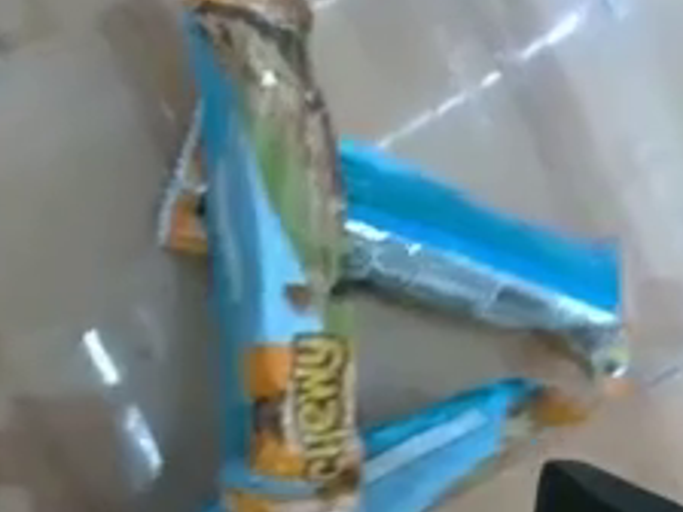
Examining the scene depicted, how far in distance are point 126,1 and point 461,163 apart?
100 millimetres

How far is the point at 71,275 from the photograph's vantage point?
0.232m

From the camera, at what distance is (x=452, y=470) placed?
23.5 cm

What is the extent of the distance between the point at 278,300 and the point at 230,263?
0.014 metres

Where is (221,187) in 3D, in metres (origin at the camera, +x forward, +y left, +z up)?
(0.223, 0.027, 0.015)

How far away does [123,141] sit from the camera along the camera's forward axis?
0.792 ft

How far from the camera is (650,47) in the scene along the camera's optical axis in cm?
31.6

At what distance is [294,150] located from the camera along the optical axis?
0.222m

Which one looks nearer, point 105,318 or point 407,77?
point 105,318

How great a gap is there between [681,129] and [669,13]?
0.035 meters

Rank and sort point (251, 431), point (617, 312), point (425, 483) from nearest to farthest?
point (251, 431) → point (425, 483) → point (617, 312)

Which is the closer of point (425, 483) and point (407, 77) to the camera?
point (425, 483)

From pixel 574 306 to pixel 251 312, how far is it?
0.288 ft

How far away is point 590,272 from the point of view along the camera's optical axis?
0.263m

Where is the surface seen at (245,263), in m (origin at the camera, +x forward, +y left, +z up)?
(0.218, 0.022, -0.002)

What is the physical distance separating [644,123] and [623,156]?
0.013 metres

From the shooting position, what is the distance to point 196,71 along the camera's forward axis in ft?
0.767

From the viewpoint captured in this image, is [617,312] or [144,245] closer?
[144,245]

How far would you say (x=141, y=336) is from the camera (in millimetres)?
238

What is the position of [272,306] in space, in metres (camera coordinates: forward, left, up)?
(0.215, 0.015, -0.011)

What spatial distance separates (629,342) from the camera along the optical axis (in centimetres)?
30.1

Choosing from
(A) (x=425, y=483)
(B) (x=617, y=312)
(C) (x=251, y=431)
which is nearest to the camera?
(C) (x=251, y=431)

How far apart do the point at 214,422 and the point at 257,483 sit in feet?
0.124
